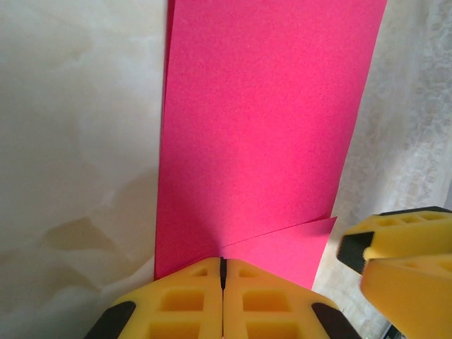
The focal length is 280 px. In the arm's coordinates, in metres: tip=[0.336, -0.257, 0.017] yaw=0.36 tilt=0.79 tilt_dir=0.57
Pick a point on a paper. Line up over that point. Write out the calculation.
Paper: at (265, 80)
Where the gripper would land: (217, 269)
Gap right in the picture ≈ 0.020 m
Gap up in the picture ≈ 0.062 m
Picture right, in the arm's axes = (cos(yaw), sin(yaw)) = (cos(0.36), sin(0.36)) = (0.936, 0.352)
Picture up, in the arm's axes = (-sin(yaw), cos(yaw)) = (-0.352, 0.936)
Move = gap right · picture right + gap up · picture up = 0.020 · (0.936, 0.352) + 0.062 · (-0.352, 0.936) = (-0.003, 0.065) m
Target = tip + move = (0.336, -0.257) + (-0.003, 0.065) = (0.333, -0.192) m
Distance to move = √((-0.003)² + 0.065²) = 0.065 m
Lined up to begin with (within 0.02 m)? 0.065 ≥ 0.02, so no
